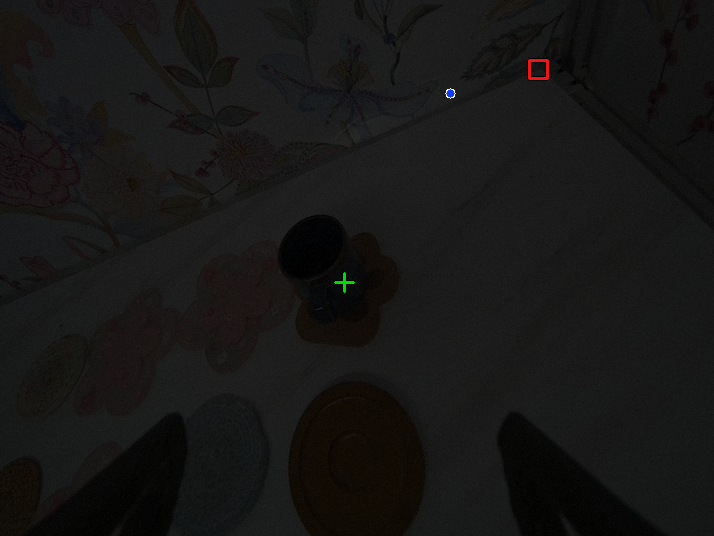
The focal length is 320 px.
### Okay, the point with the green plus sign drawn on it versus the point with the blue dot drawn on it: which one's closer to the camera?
point with the green plus sign drawn on it

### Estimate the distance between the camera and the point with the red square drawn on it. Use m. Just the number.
0.430

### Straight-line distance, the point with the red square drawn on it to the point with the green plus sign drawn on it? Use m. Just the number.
0.399

